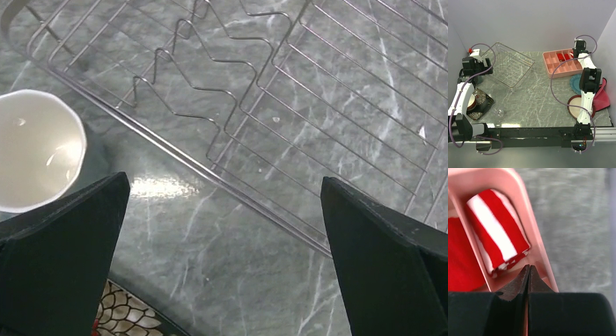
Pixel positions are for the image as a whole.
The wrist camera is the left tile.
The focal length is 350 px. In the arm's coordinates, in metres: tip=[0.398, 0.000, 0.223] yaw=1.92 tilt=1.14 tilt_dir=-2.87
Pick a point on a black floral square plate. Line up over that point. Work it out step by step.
Black floral square plate: at (128, 329)
Going straight down, the gripper lands at: (200, 209)
Gap right in the image ≈ -0.061 m
Gap up in the image ≈ -0.108 m
Image right, in the arm's axes = (cos(yaw), sin(yaw)) = (cos(1.92), sin(1.92)) = (-0.342, 0.940)
Image up, in the arm's axes = (-sin(yaw), cos(yaw)) = (-0.940, -0.342)
Move = gap right × image right + gap up × image up = -0.061 × (-0.342, 0.940) + (-0.108) × (-0.940, -0.342) = (0.122, -0.020) m
Goal = tip + move = (0.398, 0.000) + (0.122, -0.020) = (0.520, -0.020) m
Distance to move = √(0.122² + (-0.020)²) = 0.124 m
Lined up to begin with (within 0.02 m)? 0.124 ≥ 0.02, so no
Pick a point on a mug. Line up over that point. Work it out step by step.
Mug: at (21, 149)
Going straight down, the gripper lands at: (200, 209)
Gap right in the image ≈ -0.146 m
Gap up in the image ≈ 0.039 m
Image right, in the arm's axes = (cos(yaw), sin(yaw)) = (cos(1.92), sin(1.92)) = (-0.342, 0.940)
Image up, in the arm's axes = (-sin(yaw), cos(yaw)) = (-0.940, -0.342)
Move = gap right × image right + gap up × image up = -0.146 × (-0.342, 0.940) + 0.039 × (-0.940, -0.342) = (0.013, -0.151) m
Goal = tip + move = (0.398, 0.000) + (0.013, -0.151) = (0.411, -0.151) m
Distance to move = √(0.013² + (-0.151)²) = 0.152 m
Lined up to begin with (within 0.02 m)? 0.152 ≥ 0.02, so no
